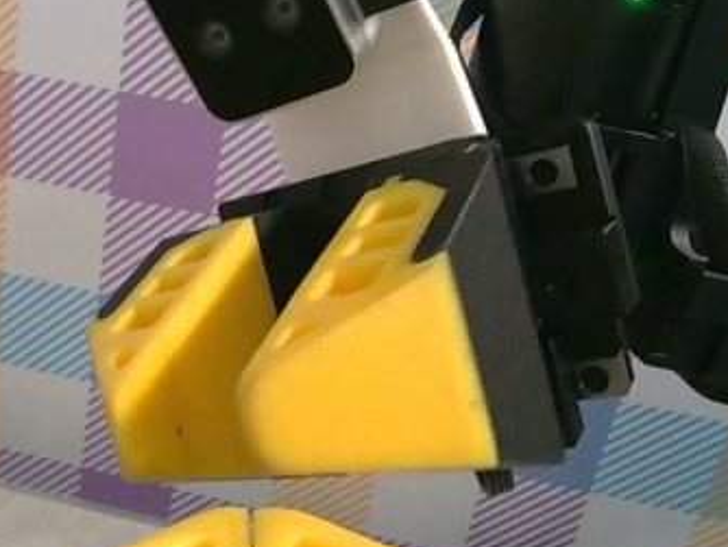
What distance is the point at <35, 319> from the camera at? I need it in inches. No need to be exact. 29
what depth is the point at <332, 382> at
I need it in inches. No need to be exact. 5
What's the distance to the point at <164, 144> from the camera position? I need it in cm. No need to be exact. 67
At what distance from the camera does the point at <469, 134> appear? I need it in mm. 191
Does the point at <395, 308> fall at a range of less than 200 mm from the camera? yes
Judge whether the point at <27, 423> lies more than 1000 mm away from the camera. no
